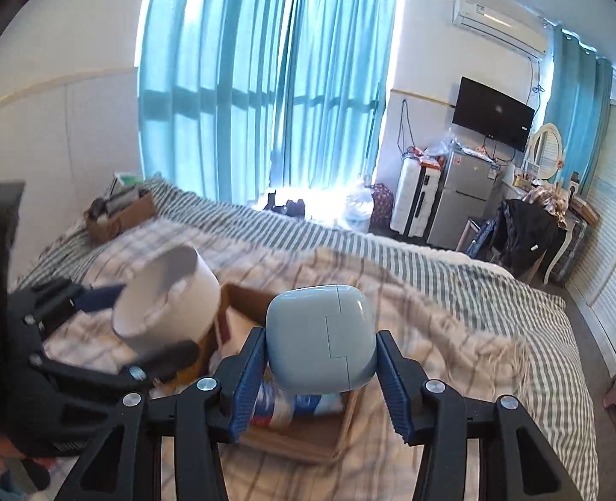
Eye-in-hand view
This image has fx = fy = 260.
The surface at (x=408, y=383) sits 0.074m from the camera.
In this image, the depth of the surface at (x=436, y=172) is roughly 1.698m.
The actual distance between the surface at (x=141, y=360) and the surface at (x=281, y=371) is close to 0.077m.
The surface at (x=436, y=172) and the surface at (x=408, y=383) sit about 1.955m from each other.
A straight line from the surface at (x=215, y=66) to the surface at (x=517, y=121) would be 2.307m long.
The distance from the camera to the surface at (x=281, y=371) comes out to 0.100m.
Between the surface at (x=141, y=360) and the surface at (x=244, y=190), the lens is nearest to the surface at (x=141, y=360).
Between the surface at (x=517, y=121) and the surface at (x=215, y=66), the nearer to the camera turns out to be the surface at (x=215, y=66).
